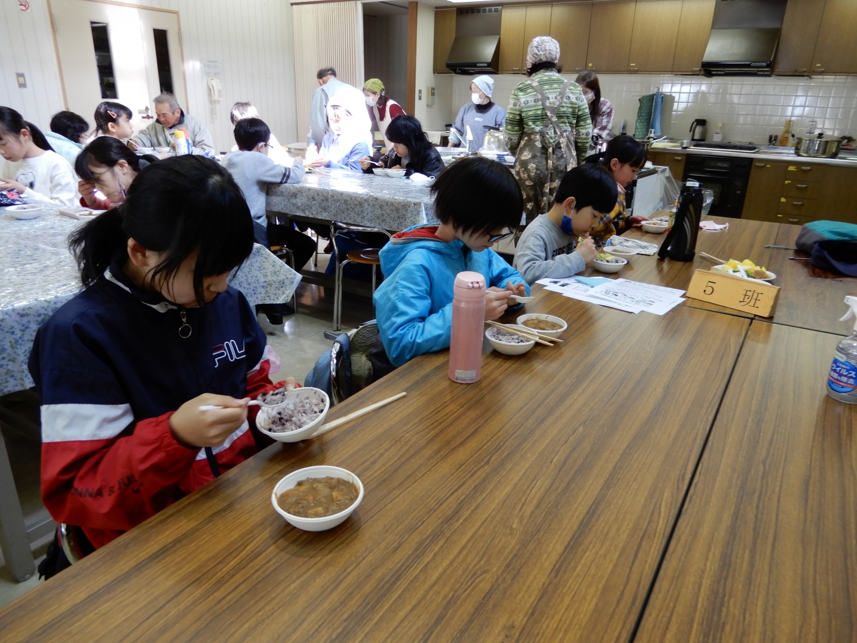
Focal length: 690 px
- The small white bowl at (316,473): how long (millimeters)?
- ~129 mm
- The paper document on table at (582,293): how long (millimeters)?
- ~298 mm
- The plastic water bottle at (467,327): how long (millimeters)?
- ~204 mm
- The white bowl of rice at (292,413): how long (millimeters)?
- ~122 mm
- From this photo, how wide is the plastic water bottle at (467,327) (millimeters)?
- ~55 mm
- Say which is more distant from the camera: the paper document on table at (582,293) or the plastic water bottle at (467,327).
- The paper document on table
